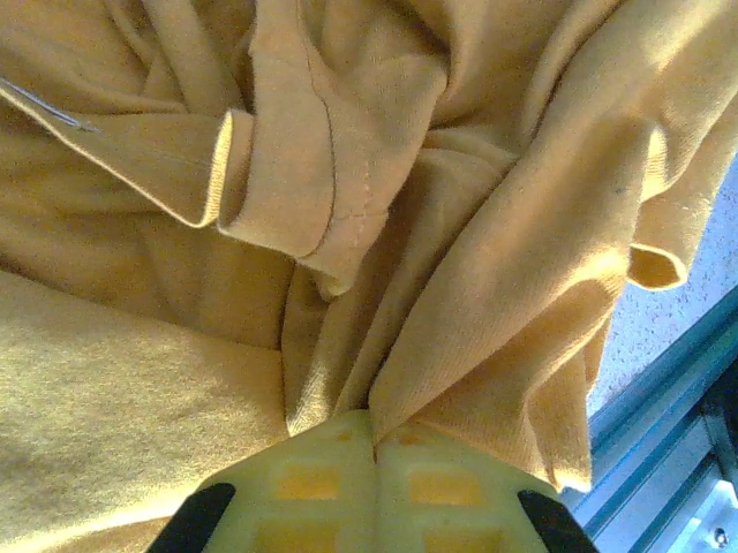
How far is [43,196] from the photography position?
0.108 metres

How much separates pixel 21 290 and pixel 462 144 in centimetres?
10.6

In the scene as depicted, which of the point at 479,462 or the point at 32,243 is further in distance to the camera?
the point at 32,243

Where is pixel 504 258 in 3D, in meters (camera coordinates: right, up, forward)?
(0.026, 0.003, 0.087)

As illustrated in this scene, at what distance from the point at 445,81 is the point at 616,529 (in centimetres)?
22.2

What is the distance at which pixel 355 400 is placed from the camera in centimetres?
9.4

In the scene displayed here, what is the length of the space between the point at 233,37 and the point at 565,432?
0.127 metres

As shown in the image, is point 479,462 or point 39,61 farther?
point 39,61

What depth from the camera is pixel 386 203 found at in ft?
0.305

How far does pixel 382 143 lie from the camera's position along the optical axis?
0.095m

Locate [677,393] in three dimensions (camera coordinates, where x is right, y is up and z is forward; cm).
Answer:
(17.1, -6.5, 24.6)

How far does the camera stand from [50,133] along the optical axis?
0.107 metres

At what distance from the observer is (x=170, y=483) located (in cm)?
10.7

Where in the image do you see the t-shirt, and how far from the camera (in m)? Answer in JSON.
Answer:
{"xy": [484, 266], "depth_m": 0.086}

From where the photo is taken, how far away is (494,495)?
2.43 inches

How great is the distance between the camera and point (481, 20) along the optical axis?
102mm

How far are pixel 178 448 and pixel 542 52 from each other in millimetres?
126
